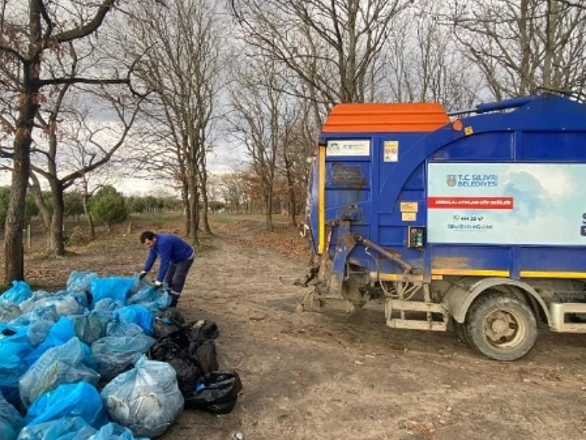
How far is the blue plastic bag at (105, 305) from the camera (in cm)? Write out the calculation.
Edges: (94, 304), (122, 304)
True size ≈ 35.0 cm
Size in the image = 122 − 94 = 28 px
Focal length ≈ 470 px
Distance = focal length × true size ÷ size in the image = 470 × 35.0 ÷ 28 = 587.5 cm
